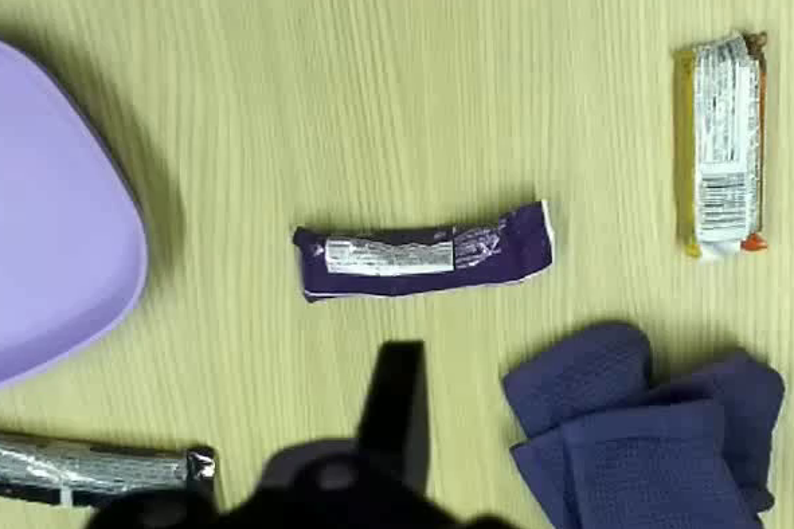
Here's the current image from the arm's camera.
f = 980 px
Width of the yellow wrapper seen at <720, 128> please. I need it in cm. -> Roughly 5 cm.
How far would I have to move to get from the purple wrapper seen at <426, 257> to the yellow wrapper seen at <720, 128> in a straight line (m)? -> Approximately 0.17 m.
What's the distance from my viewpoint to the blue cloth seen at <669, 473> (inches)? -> Roughly 21 in from the viewpoint.
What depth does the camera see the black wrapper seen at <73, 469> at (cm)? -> Somewhere near 58 cm.
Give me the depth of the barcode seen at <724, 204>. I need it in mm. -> Roughly 538 mm.
